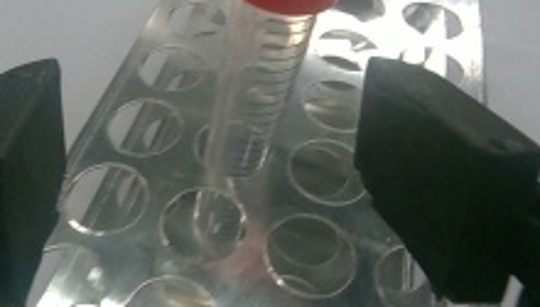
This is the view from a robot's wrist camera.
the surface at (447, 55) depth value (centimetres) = 16.8
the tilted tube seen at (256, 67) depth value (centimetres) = 10.4
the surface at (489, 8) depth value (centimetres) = 31.8
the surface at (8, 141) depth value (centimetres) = 6.9
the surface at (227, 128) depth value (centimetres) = 12.0
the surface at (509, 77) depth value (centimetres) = 28.2
